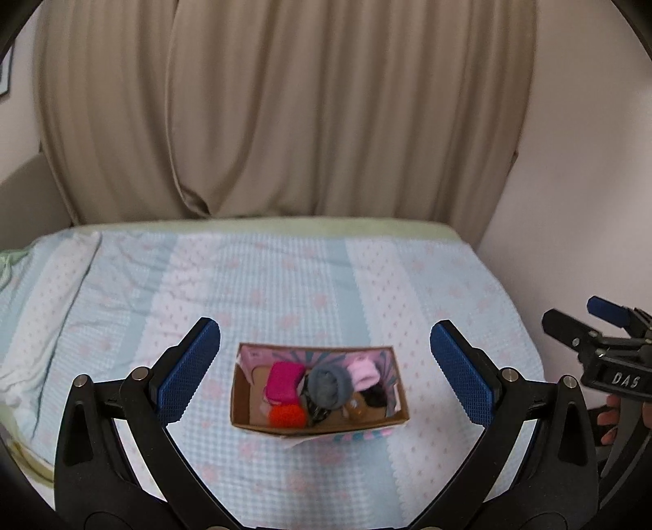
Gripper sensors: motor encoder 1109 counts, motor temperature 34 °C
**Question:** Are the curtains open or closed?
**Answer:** The curtains are closed.

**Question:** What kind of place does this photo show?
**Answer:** It shows a bedroom.

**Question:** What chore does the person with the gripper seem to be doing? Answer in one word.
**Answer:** Tidying

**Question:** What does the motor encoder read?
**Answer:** 1109 counts

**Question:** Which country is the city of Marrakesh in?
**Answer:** Morocco

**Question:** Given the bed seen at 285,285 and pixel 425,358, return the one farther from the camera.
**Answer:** The more distant is the bed seen at 285,285.

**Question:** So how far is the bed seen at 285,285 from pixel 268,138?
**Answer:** Estimated: 47.5 centimetres.

